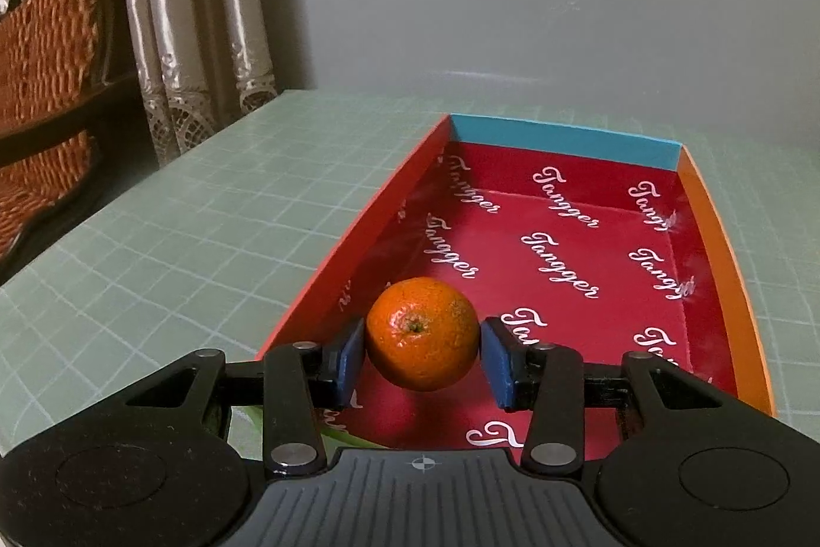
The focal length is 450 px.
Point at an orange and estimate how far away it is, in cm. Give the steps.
Pixel: (422, 328)
Edges: (422, 277), (422, 391)
Size in the image = 391 - 277 = 114 px
Real size ≈ 3.6 cm
Depth = focal length × real size / size in the image = 450 × 3.6 / 114 = 14.2 cm
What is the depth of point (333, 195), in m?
0.33
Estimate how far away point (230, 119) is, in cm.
62.3
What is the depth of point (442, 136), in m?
0.29
